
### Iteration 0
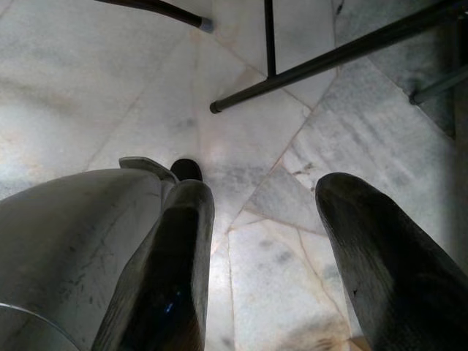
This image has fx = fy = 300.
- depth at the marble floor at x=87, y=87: 609 mm.
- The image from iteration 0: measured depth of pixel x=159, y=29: 607 mm.

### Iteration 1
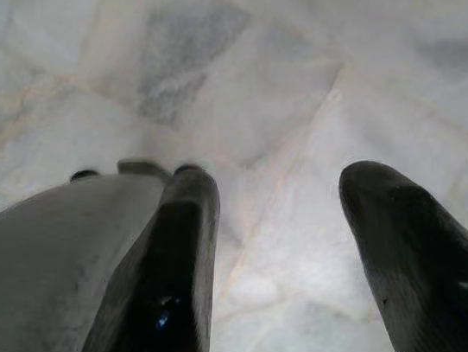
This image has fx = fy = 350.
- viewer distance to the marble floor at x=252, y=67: 615 mm.

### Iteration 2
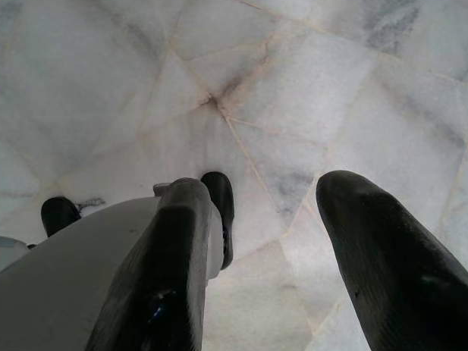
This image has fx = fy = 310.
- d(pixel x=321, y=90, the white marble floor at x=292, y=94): 62 mm.
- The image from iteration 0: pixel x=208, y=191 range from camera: 116 mm.
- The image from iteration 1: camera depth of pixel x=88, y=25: 619 mm.
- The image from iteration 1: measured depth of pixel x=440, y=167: 617 mm.
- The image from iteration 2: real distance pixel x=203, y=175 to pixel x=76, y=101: 303 mm.
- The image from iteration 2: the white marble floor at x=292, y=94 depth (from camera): 640 mm.
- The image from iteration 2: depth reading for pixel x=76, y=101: 621 mm.
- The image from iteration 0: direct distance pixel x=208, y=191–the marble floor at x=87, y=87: 602 mm.
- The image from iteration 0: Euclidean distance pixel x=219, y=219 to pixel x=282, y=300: 233 mm.
